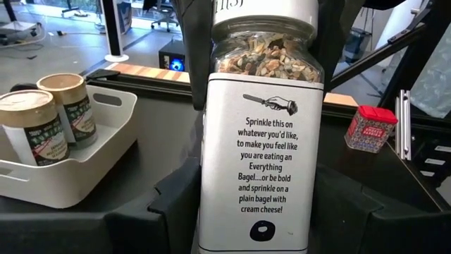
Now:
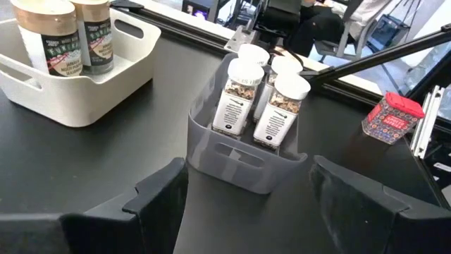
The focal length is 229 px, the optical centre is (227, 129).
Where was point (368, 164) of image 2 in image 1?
[360, 178]
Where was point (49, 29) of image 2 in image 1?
[31, 122]
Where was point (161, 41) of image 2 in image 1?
[141, 101]
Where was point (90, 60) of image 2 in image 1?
[74, 137]
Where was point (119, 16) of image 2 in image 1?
[96, 90]
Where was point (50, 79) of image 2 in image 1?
[35, 169]
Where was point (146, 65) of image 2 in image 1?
[128, 131]
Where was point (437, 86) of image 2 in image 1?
[402, 90]
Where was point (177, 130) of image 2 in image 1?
hidden
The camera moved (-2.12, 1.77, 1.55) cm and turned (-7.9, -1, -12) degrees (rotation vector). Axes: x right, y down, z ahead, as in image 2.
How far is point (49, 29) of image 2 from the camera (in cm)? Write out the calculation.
Match in image 1: (31, 122)
Lens distortion: small
Without the rotation = (31, 122) rotated by (7.9, 1, 12) degrees = (42, 50)
Shift in y = 50 - 29 = 21 px
Pixels from centre = 50 - 129 = -79 px
Depth = (focal length · move down - pixels from centre · move ahead) / shift = (229 · 1.77 - (-79) · 1.55) / 21 = (405.33 - (-122.45)) / 21 = 527.78 / 21 = 25.1 cm
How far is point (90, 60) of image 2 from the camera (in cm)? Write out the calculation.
Match in image 1: (74, 137)
Lens distortion: small
Without the rotation = (74, 137) rotated by (7.9, 1, 12) degrees = (83, 74)
Shift in y = 74 - 60 = 14 px
Pixels from centre = 74 - 129 = -55 px
Depth = (focal length · move down - pixels from centre · move ahead) / shift = (229 · 1.77 - (-55) · 1.55) / 14 = (405.33 - (-85.25)) / 14 = 490.58 / 14 = 35.0 cm
